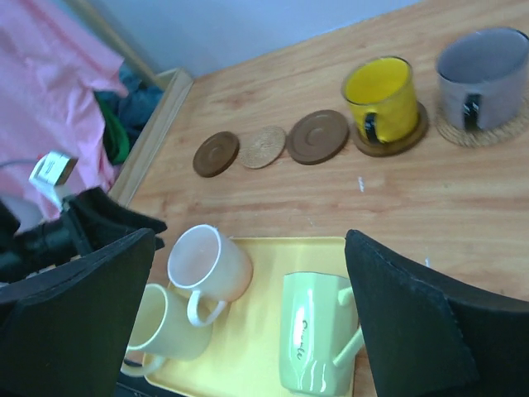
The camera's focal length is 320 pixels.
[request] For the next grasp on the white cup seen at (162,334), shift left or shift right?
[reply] Left
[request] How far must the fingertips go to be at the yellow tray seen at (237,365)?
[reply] 32.3 centimetres
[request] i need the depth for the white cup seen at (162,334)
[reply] 37.9 centimetres
